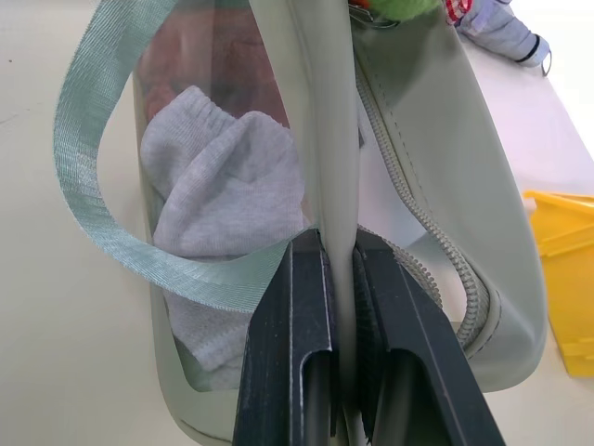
**Question:** Tell me which of point (x=383, y=96) and point (x=303, y=320) sits nearer to the lens. Reply in plain English.
**Answer:** Of point (x=383, y=96) and point (x=303, y=320), nearest the camera position is point (x=303, y=320).

**Question:** Need depth of point (x=475, y=272) from the camera. Reply in plain English.
**Answer:** The image puts point (x=475, y=272) at a depth of 9.8 cm.

**Question:** Point (x=380, y=337) is how far from the camera? Reply in plain English.
**Answer:** Along the camera's viewing axis, point (x=380, y=337) is 5.8 cm out.

